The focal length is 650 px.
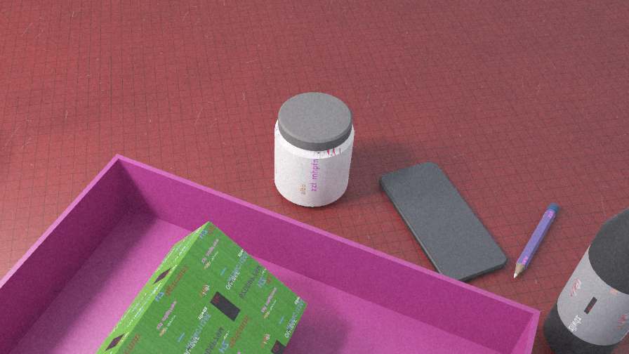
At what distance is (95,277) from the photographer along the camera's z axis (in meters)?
0.602

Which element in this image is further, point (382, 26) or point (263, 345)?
point (382, 26)

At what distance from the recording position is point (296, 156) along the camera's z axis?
2.035 ft

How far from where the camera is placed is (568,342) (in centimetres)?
55.4

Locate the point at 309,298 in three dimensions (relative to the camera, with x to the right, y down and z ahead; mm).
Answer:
(-5, 112, 598)

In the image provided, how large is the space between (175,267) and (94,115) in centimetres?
34.2

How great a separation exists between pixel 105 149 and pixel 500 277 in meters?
0.441

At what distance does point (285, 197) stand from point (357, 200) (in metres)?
0.077

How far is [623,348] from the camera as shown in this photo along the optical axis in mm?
582

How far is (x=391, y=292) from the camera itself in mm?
575

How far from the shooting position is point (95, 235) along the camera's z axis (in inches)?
24.19

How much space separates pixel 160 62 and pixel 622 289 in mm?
593

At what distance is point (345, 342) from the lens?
56.9 centimetres

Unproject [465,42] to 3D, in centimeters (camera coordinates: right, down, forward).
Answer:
(20.8, -18.4, 88.8)

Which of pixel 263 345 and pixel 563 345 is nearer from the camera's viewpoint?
pixel 263 345

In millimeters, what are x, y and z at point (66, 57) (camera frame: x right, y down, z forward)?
(-315, -151, 823)

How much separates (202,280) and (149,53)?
0.444 meters

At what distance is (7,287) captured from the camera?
0.515m

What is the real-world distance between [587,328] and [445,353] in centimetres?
11.9

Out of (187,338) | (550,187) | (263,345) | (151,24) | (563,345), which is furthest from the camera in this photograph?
(151,24)

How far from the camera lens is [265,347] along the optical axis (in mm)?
495

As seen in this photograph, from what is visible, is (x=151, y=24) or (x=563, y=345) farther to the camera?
(x=151, y=24)

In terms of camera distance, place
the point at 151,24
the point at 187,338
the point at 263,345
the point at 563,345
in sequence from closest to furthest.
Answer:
1. the point at 187,338
2. the point at 263,345
3. the point at 563,345
4. the point at 151,24
